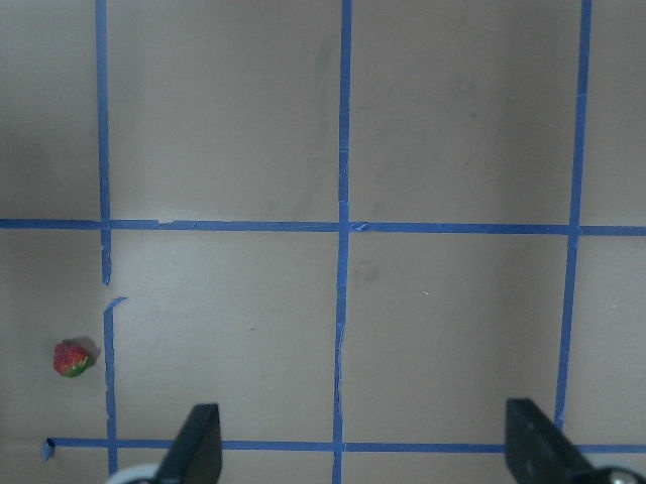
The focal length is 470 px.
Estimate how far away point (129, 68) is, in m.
0.465
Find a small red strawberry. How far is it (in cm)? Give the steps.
Pixel: (71, 357)
Endpoints: (54, 359), (89, 359)
Apparent size = 89 - 54 = 35 px
Physical size ≈ 3.4 cm
Distance from the camera = focal length · physical size / apparent size = 470 · 3.4 / 35 = 45.7 cm
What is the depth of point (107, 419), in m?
0.503
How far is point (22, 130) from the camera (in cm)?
47.2
